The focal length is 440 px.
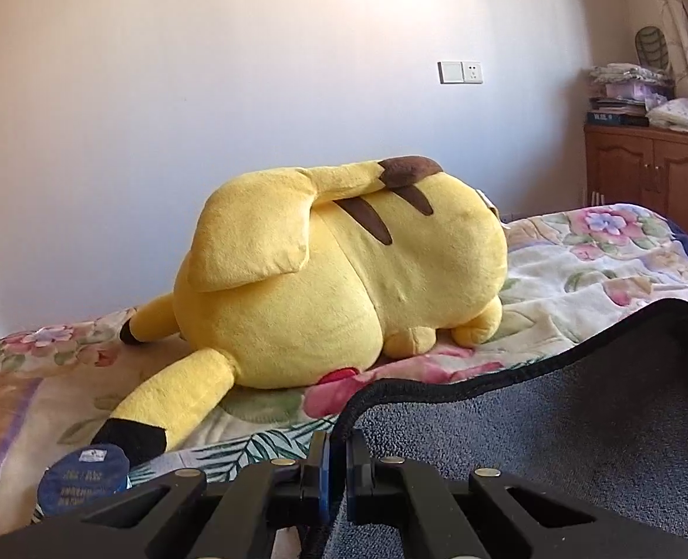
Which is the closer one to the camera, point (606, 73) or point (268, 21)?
point (268, 21)

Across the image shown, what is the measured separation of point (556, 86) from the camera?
1.485m

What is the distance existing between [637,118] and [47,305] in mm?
2268

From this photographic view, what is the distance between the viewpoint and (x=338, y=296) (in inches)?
16.79

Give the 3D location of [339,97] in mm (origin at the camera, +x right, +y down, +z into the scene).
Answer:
(-14, -606, 1360)

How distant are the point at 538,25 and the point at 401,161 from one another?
1464 millimetres

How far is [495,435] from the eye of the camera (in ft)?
0.574

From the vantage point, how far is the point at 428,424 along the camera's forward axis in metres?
0.166

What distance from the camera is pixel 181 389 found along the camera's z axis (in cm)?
35.3

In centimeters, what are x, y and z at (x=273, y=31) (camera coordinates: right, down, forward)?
(-22.2, -81.4, 124.5)

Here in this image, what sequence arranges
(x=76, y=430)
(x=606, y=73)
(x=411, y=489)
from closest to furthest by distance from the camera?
(x=411, y=489)
(x=76, y=430)
(x=606, y=73)

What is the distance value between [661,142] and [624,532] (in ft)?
5.337

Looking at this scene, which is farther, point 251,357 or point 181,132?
point 181,132

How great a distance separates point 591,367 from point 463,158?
141.8 cm

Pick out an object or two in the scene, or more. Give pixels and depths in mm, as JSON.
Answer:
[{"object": "large yellow plush toy", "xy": [337, 274], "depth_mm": 433}, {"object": "small dark blue round container", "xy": [86, 474], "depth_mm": 217}, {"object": "grey towel", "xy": [570, 431], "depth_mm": 183}, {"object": "flowered bedspread", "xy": [602, 266], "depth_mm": 645}]

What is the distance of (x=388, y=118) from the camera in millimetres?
1414

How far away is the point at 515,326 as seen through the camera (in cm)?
50.6

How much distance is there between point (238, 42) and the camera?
1.230 m
